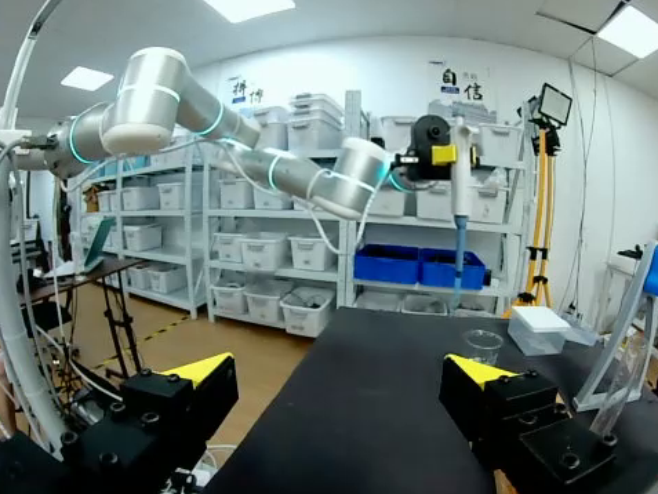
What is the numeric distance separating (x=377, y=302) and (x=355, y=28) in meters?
2.362

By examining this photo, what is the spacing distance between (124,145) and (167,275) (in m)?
2.577

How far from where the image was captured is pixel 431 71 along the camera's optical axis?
2.060 meters

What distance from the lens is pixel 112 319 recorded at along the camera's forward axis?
4.064ft

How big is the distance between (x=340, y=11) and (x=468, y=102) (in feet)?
4.296

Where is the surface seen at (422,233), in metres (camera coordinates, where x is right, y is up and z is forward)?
(0.766, 0.111, 2.300)

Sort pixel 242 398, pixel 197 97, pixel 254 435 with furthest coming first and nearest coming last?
pixel 242 398 > pixel 197 97 > pixel 254 435

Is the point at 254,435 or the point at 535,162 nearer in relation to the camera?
the point at 254,435

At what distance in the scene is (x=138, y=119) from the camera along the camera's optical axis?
35.1 cm

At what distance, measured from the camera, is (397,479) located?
0.762 ft

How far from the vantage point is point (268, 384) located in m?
1.532

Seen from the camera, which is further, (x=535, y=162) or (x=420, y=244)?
(x=420, y=244)

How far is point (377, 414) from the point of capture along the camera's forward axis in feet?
1.150

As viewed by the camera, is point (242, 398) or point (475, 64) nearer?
point (242, 398)

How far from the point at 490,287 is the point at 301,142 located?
161.3cm

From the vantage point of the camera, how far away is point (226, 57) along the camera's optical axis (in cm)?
256.4

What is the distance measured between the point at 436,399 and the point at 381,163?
46.3cm

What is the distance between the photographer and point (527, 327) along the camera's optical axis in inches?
18.68

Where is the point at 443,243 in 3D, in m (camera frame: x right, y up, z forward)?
(0.935, 0.033, 2.257)

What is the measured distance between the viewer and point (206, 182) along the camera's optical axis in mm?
2196

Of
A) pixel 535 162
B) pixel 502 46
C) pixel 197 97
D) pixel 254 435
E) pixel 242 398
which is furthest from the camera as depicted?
pixel 502 46

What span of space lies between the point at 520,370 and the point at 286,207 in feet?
6.161

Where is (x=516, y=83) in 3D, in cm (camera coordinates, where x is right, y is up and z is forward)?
(160.9, 145.0, 184.9)
